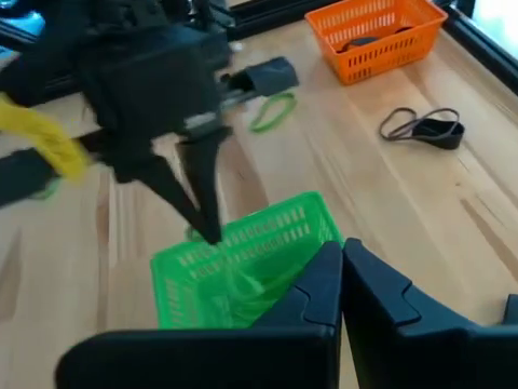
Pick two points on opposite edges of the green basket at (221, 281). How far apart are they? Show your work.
Physical size ≈ 15.0 cm
Edge pixels: (157, 308), (339, 233)
Size in the image = √((339 − 157)² + (308 − 233)²) = 197 px
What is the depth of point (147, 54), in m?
0.139
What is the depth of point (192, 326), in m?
0.292
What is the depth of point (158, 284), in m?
0.275
